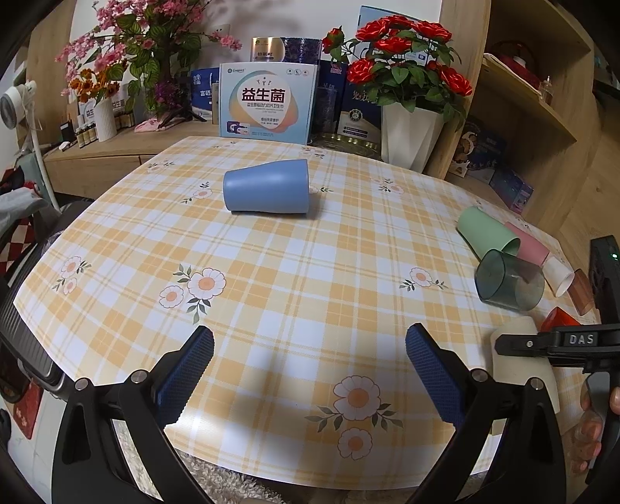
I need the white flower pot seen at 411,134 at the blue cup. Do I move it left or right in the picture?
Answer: left
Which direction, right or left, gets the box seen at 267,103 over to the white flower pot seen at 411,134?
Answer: right
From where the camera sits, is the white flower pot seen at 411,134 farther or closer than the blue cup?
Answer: farther
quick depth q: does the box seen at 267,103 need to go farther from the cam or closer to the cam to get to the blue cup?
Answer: closer
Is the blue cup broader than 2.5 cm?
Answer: yes
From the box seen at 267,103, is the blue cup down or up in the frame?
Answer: down
